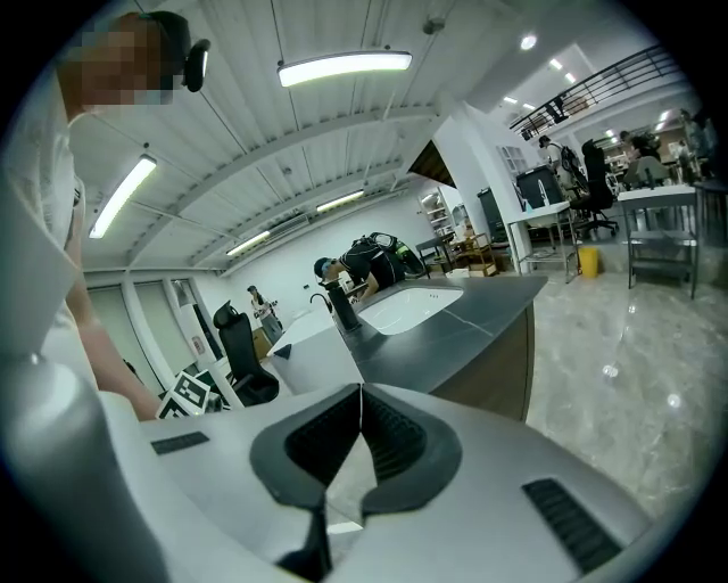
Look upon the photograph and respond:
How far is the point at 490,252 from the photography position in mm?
2229

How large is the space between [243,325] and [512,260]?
10.626 feet

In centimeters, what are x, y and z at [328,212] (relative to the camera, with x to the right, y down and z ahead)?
(-88.8, -204.4, 388.3)

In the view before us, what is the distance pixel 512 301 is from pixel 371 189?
4.356 m

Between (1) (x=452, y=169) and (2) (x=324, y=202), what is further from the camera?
(2) (x=324, y=202)

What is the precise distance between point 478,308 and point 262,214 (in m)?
3.943

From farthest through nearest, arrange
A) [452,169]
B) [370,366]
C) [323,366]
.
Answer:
[452,169], [323,366], [370,366]

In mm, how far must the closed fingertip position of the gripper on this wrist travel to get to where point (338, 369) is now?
1602

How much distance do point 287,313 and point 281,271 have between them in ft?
3.380

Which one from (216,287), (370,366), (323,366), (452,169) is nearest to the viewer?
(370,366)

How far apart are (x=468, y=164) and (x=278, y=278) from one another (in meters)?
4.506

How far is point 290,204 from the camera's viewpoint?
308.8cm

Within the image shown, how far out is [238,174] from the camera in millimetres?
1616

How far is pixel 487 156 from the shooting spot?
1581 millimetres

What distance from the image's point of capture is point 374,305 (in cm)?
82.5

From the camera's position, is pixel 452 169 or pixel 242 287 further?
pixel 242 287

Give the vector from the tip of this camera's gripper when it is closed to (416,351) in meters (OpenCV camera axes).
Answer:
(0.106, 0.051, 0.207)

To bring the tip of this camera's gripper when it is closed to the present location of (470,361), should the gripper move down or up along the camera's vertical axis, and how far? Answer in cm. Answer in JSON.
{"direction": "down", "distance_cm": 4.5}

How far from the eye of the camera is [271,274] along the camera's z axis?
3830 millimetres

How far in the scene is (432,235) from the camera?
4.382 meters

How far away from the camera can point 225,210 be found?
90.24 inches

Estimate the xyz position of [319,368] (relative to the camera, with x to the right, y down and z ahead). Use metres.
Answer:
(-0.427, 0.667, 1.517)

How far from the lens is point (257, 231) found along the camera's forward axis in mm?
3418

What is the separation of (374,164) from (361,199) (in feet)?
3.139

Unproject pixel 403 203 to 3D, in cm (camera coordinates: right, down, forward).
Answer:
(100.4, -245.2, 414.1)

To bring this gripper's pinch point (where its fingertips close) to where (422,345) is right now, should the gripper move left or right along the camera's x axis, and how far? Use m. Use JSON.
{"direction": "right", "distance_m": 0.120}
